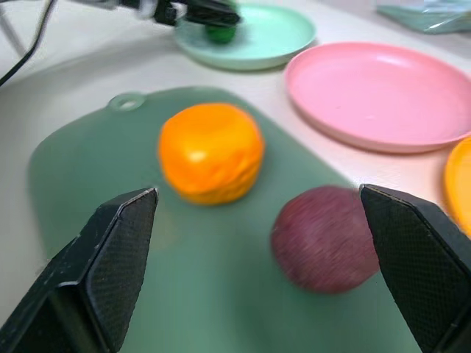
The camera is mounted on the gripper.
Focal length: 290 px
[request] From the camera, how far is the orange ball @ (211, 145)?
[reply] 0.179 metres
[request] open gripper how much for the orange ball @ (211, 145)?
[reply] 0.071 metres
